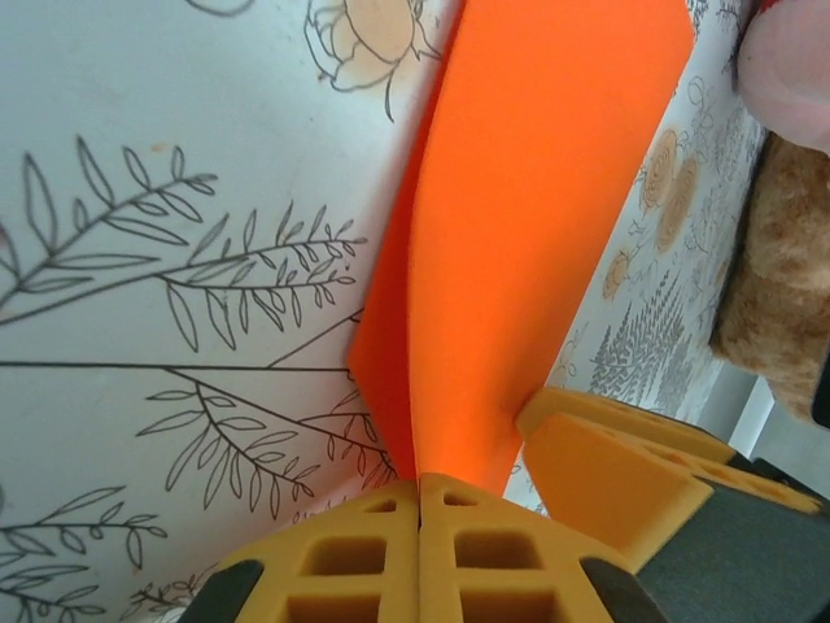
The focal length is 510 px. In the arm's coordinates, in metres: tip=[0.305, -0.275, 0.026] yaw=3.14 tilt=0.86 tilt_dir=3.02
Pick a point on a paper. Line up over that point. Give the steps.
Paper: at (545, 195)
Spot straight below the gripper: (359, 459)
Gap right in the picture ≈ 0.061 m
Gap up in the picture ≈ 0.040 m
Picture right, in the arm's axes = (cos(yaw), sin(yaw)) = (cos(3.14), sin(3.14)) = (-1.000, 0.002)
Picture up, in the arm's axes = (-sin(yaw), cos(yaw)) = (-0.002, -1.000)
Move = gap right · picture right + gap up · picture up = 0.061 · (-1.000, 0.002) + 0.040 · (-0.002, -1.000) = (-0.061, -0.040) m
New position = tip + move = (0.305, -0.275) + (-0.061, -0.040) = (0.244, -0.315) m
Distance to move = √((-0.061)² + (-0.040)²) = 0.073 m
Lined up to begin with (within 0.02 m)? 0.073 ≥ 0.02, so no
